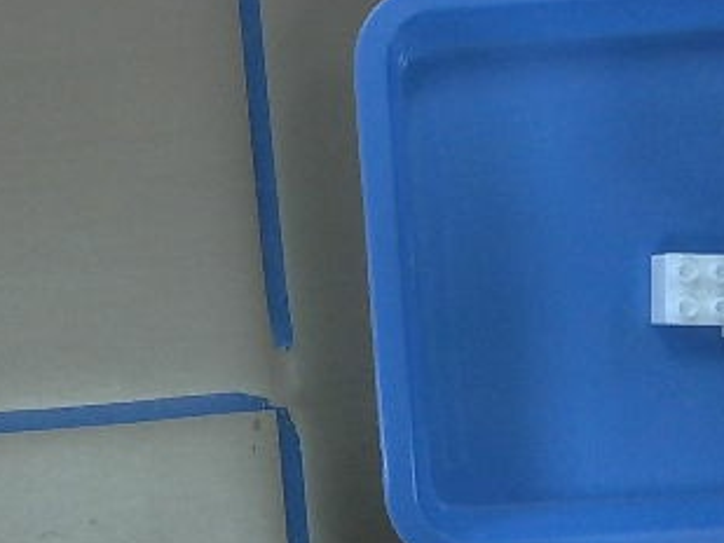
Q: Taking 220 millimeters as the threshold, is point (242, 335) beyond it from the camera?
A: Yes
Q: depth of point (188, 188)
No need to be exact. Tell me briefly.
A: Its depth is about 514 millimeters.
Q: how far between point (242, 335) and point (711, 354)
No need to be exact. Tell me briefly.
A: Around 218 millimeters, point to point.
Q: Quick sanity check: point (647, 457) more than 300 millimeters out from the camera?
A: Yes
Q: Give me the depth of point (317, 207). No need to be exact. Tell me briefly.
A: 518 millimeters, roughly.
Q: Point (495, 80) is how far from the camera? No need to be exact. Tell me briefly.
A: Close to 527 millimeters.
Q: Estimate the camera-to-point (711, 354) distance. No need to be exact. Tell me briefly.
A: About 529 millimeters from the camera.
